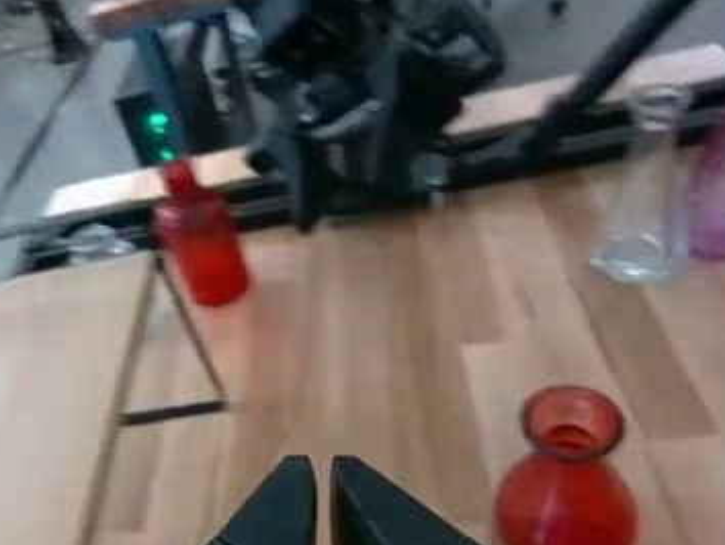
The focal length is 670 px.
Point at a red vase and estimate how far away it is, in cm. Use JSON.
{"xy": [564, 507], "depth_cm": 31.2}
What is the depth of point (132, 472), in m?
0.484
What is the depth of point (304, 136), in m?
0.441
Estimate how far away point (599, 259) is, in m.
0.504
